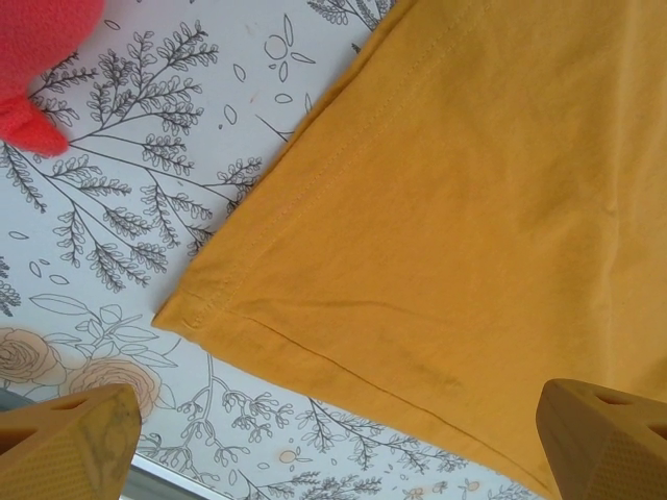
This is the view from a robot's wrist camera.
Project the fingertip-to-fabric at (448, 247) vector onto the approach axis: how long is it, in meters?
0.109 m
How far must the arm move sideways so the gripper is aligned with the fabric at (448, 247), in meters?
0.054 m right
